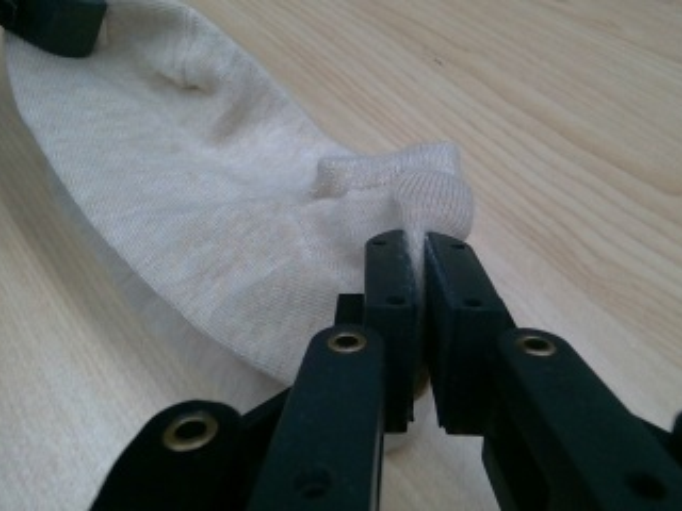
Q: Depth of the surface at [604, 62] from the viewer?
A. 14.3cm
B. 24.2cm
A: B. 24.2cm
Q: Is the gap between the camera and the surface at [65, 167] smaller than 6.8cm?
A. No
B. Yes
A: A. No
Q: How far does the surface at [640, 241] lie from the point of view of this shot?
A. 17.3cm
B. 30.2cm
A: A. 17.3cm
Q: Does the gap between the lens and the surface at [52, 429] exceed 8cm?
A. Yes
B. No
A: A. Yes
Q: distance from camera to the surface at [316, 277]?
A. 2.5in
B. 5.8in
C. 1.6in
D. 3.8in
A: D. 3.8in
